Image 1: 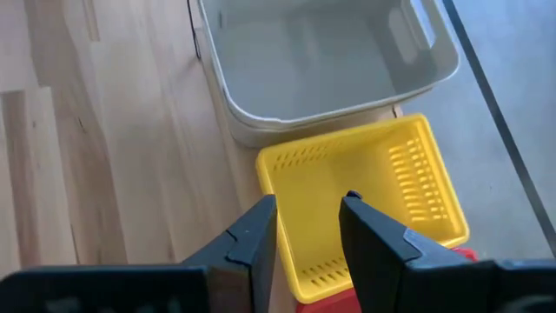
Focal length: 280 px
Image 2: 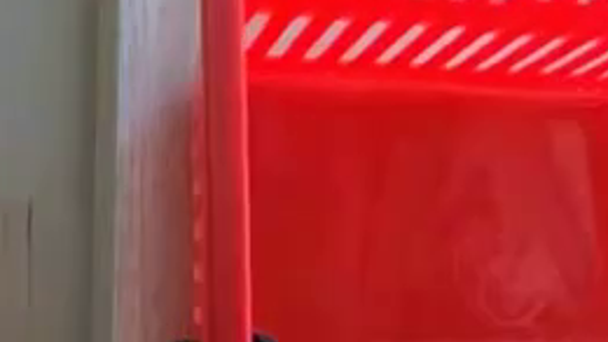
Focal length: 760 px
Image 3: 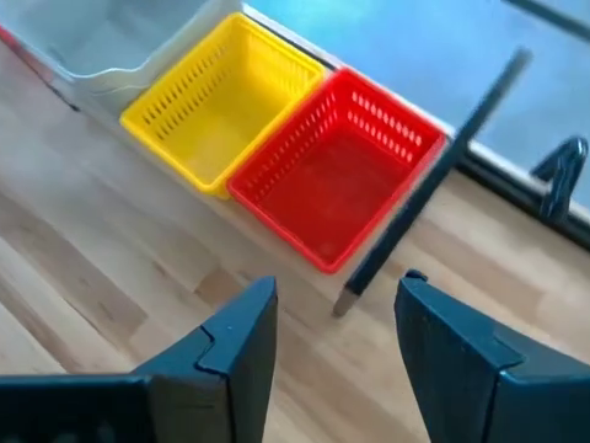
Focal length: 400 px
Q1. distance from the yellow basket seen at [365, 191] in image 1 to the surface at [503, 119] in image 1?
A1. 174 centimetres

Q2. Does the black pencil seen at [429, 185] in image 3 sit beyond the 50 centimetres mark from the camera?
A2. no

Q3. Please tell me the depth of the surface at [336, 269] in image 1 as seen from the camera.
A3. Its depth is about 24 centimetres.

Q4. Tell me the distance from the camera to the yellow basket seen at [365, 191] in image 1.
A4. Estimated at 30 centimetres.

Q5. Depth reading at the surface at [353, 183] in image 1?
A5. I'd say 30 centimetres.

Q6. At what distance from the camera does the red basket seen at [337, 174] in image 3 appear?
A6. The depth is 40 centimetres.

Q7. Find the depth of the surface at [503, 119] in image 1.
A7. The depth is 157 centimetres.

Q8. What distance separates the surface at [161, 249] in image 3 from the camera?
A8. I'd estimate 43 centimetres.

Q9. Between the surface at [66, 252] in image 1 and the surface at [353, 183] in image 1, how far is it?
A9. Straight line: 29 centimetres.

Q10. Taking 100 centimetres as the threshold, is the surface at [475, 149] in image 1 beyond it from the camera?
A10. yes

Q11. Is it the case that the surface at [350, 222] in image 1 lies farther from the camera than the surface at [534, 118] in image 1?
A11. no

